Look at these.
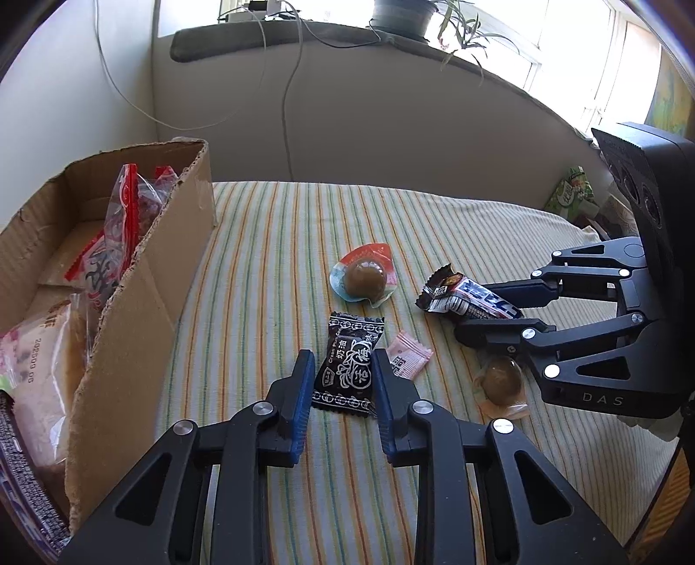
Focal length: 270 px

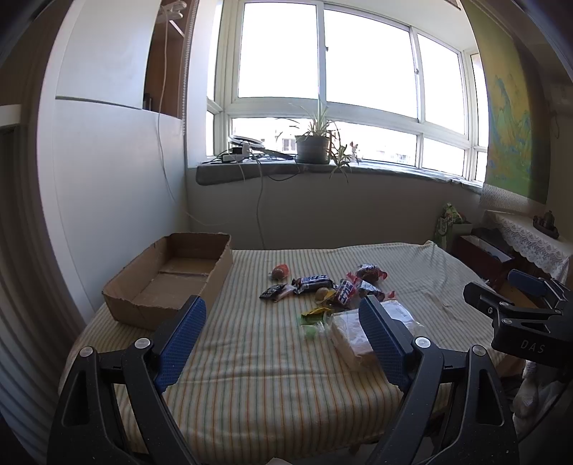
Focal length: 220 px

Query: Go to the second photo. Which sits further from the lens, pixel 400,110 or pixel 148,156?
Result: Pixel 400,110.
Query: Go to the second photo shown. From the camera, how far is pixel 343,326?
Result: Roughly 26.2 centimetres.
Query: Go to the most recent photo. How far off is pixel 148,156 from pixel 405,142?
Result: Roughly 181.5 centimetres.
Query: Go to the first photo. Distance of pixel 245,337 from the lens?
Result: Roughly 12.8 centimetres.
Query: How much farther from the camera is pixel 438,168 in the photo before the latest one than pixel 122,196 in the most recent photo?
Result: 17.3 centimetres.
